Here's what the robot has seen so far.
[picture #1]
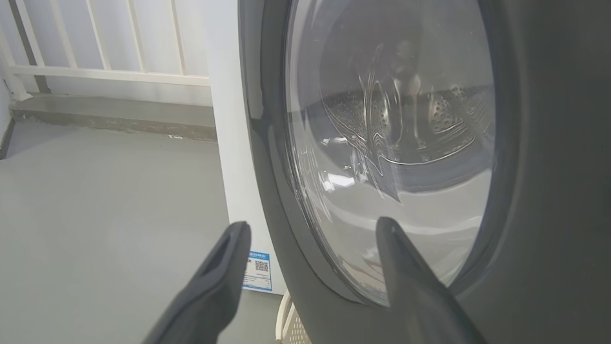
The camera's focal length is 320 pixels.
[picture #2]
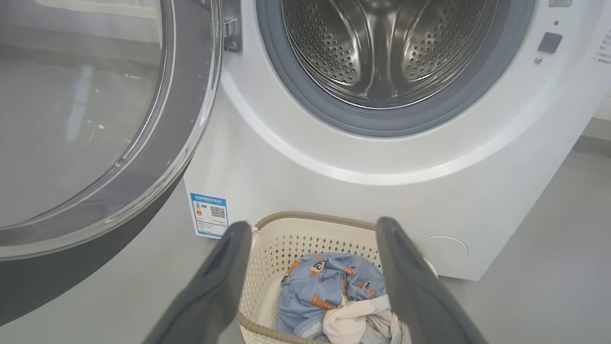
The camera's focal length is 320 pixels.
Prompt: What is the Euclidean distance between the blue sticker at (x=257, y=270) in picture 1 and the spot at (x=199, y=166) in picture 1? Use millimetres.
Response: approx. 653 millimetres

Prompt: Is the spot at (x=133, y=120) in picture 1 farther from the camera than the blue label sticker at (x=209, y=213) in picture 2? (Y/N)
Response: Y

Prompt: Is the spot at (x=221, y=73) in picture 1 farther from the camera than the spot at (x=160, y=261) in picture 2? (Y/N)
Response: N

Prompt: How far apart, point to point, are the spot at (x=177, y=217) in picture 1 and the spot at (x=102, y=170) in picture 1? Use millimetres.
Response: approx. 434 millimetres

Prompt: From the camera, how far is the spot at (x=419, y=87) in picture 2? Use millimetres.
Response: approx. 439 millimetres

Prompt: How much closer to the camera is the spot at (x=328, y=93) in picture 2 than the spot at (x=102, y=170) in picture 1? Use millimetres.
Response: 665 millimetres

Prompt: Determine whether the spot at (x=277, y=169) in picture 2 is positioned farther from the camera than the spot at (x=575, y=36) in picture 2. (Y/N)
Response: Y

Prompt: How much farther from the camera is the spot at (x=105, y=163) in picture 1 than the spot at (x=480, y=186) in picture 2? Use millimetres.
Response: 702 millimetres

